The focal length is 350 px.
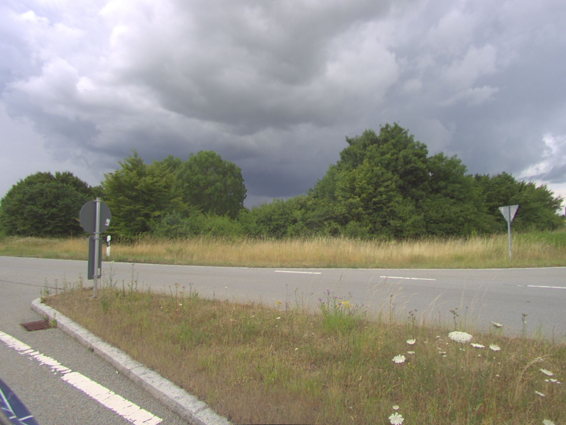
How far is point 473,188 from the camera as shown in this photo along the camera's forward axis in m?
28.9

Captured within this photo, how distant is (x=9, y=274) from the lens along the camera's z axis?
10.1m

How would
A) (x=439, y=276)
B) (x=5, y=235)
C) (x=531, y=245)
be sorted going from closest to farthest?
1. (x=439, y=276)
2. (x=531, y=245)
3. (x=5, y=235)

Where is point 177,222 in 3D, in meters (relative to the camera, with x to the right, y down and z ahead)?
(-7.25, 0.66, 24.04)

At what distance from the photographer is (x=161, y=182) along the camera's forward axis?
25.0 meters

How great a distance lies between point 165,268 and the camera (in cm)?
1197

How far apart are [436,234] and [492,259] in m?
13.0

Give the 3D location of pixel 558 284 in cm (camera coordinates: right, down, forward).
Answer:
(668, 168, 867)

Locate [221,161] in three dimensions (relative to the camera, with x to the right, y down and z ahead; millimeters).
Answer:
(-5682, -4585, 32505)

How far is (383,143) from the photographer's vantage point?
1183 inches

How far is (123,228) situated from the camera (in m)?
24.0

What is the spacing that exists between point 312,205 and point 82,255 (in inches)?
627

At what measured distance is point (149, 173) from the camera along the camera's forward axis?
24.8 m

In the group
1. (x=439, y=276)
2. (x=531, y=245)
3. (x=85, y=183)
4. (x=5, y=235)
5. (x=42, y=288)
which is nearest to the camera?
(x=42, y=288)

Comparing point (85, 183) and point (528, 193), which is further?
point (85, 183)

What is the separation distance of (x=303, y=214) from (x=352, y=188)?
15.5 feet

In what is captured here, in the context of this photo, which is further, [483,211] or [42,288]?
[483,211]

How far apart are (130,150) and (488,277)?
22742 millimetres

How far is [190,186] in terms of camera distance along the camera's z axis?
29937 millimetres

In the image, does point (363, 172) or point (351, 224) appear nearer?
point (351, 224)

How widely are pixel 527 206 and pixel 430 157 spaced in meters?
10.8

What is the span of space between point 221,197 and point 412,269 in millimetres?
21001

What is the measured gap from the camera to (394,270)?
11444 millimetres
